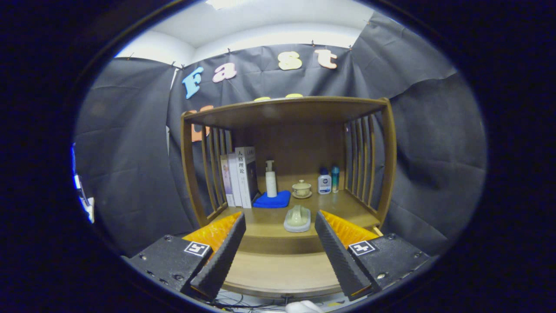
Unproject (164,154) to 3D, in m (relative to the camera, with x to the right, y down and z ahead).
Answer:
(-1.001, -0.040, 0.870)

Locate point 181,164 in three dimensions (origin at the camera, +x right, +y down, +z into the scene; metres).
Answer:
(-0.843, 0.052, 0.949)

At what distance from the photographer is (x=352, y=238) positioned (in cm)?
8.1

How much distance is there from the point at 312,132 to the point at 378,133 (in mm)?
629

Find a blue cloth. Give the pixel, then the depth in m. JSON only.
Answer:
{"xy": [272, 200], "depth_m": 0.540}

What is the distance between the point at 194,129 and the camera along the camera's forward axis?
0.91m

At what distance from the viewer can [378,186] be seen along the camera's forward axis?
34.46 inches

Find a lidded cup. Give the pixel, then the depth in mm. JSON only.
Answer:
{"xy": [301, 189], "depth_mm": 571}

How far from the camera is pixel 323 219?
0.393ft

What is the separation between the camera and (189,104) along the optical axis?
0.91 metres

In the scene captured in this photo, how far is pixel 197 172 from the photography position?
95.6 cm

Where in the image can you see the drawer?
(282, 271)

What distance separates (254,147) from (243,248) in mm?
503

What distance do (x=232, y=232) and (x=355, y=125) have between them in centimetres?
55.5

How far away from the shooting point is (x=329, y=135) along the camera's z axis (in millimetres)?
619

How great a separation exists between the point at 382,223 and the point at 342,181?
0.36 m

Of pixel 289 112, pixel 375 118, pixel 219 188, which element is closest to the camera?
pixel 289 112

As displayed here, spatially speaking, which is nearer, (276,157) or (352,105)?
(352,105)

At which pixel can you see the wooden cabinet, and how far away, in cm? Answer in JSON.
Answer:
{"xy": [288, 173], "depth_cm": 64.8}

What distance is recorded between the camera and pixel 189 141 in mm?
335

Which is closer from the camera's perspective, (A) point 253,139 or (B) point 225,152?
(B) point 225,152

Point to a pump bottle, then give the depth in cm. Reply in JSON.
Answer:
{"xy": [271, 178], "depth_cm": 60.8}
